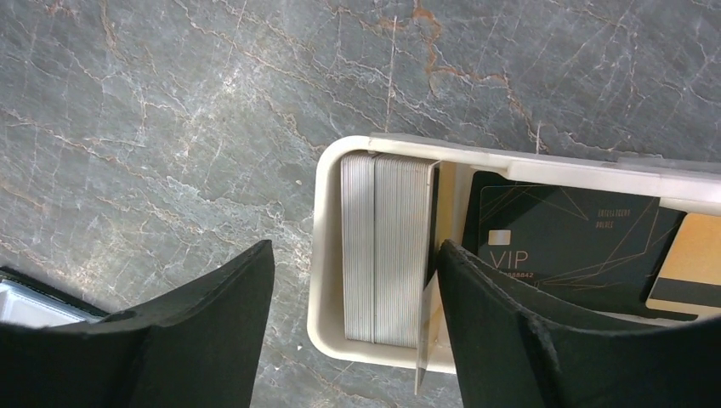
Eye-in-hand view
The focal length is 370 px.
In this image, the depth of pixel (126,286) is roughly 9 inches.
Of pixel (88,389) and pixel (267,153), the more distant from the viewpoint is pixel (267,153).
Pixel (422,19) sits 7 inches from the camera.
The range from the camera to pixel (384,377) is 9 inches.
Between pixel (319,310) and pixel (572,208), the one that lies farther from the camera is pixel (572,208).
